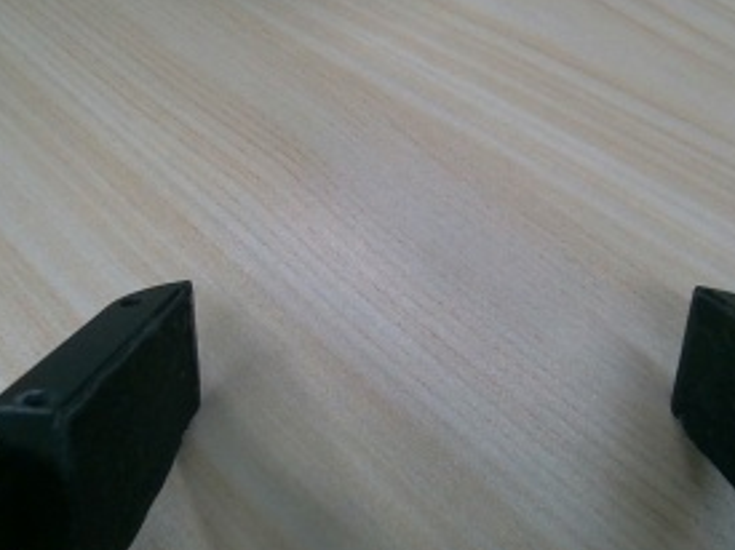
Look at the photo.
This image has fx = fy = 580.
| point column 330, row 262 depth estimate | 116 mm |
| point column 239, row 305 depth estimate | 112 mm |
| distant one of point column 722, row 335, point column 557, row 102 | Point column 557, row 102 |
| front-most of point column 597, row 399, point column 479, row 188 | Point column 597, row 399 |
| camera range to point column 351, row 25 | 148 mm |
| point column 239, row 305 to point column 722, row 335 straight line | 80 mm |
